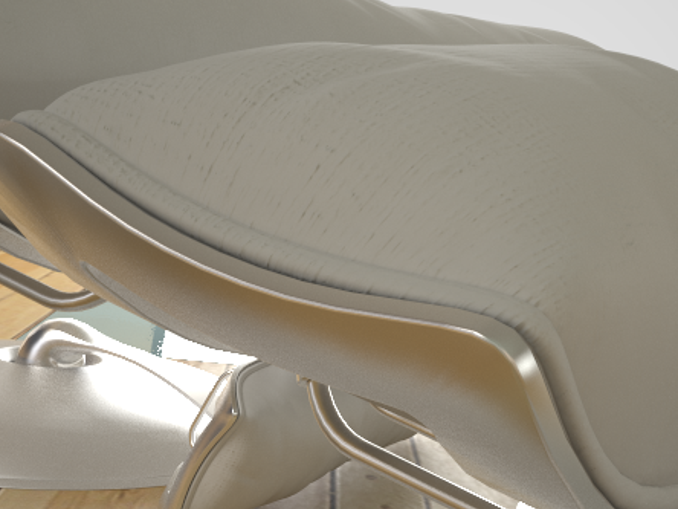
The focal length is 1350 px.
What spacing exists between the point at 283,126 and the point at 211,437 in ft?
2.99

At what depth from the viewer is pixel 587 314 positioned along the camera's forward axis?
208mm

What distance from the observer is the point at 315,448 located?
4.01 ft

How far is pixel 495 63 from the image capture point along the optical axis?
272 mm

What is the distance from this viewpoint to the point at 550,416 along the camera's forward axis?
201mm

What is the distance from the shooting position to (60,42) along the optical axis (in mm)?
326

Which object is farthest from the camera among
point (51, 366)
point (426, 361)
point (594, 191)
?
point (51, 366)

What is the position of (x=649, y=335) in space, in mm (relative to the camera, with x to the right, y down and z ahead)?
(53, 14, 231)

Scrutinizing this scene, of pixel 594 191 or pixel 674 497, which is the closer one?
pixel 594 191

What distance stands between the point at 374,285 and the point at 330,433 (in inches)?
5.3

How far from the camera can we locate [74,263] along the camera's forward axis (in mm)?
267

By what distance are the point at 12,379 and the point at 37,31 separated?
3.79 ft

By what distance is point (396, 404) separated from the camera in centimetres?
22

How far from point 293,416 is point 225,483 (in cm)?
9

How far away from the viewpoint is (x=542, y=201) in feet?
0.72

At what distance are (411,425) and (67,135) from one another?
0.46 ft

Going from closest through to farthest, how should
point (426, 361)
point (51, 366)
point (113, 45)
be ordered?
1. point (426, 361)
2. point (113, 45)
3. point (51, 366)

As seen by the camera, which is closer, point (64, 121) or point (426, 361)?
point (426, 361)

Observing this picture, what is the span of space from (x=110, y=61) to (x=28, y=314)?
6.19 feet

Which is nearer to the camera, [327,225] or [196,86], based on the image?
[327,225]

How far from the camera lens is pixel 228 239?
229 mm

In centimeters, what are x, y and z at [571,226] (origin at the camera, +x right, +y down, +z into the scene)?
(4, 0, 22)

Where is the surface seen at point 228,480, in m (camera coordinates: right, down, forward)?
(-0.09, 0.18, 1.14)
